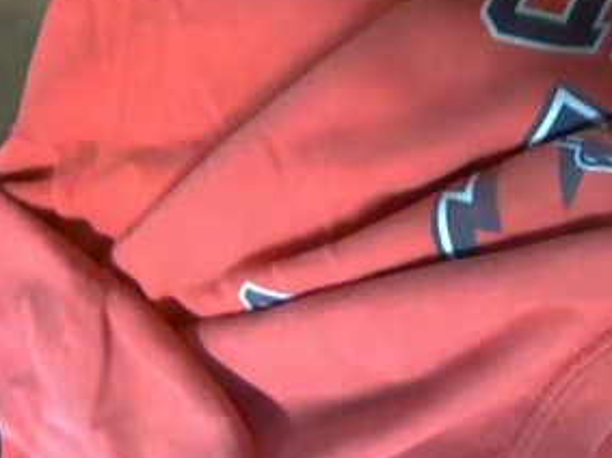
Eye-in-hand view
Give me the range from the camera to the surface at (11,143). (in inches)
roughly 10.0 inches
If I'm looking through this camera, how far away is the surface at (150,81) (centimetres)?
roughly 24.0 centimetres
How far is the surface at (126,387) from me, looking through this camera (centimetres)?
roughly 23.4 centimetres
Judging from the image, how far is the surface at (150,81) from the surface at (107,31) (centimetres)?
roughly 2.4 centimetres
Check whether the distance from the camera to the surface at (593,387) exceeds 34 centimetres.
no
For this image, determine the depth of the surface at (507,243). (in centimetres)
roughly 18.4 centimetres
